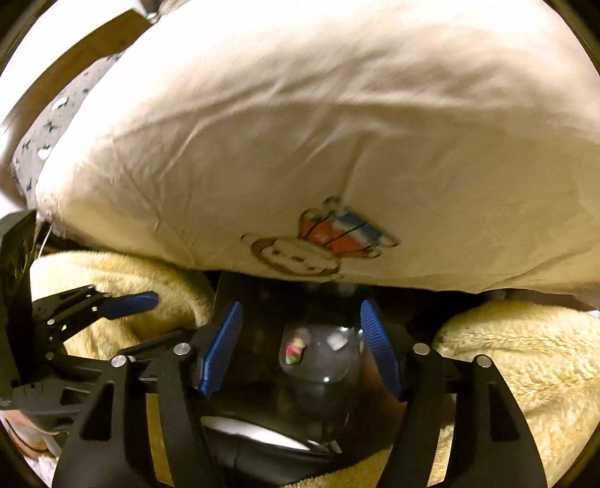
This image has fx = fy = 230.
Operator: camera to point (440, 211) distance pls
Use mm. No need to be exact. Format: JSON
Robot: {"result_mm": 91}
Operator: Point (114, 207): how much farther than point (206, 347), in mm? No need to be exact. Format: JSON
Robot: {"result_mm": 75}
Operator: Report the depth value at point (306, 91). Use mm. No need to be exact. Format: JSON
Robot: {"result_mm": 61}
